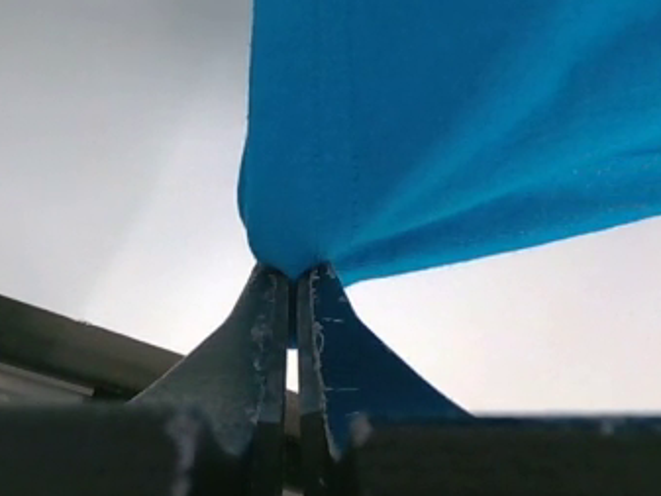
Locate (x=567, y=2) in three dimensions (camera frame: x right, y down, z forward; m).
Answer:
(0.060, -0.062, 0.191)

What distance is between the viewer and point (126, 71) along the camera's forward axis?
0.615ft

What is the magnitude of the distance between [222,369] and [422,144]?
114mm

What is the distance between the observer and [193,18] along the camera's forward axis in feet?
0.60

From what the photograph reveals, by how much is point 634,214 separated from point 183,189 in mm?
135

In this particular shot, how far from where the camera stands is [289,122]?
17.3 cm

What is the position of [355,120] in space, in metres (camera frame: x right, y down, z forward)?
(0.006, -0.031, 0.183)

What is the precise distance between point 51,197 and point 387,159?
0.294 feet

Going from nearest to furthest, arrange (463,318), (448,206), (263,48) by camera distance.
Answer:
1. (263,48)
2. (448,206)
3. (463,318)

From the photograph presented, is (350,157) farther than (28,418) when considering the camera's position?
Yes

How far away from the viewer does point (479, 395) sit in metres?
0.27

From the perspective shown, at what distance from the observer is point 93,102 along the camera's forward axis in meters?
0.19

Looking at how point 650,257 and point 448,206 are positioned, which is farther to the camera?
point 650,257

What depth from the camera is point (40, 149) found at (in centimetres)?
19.4

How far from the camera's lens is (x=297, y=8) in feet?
0.58

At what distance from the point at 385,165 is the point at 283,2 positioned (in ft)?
0.15

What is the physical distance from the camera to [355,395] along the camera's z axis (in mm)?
84

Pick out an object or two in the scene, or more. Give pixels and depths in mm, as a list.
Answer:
- cloth (571, 0): 191 mm
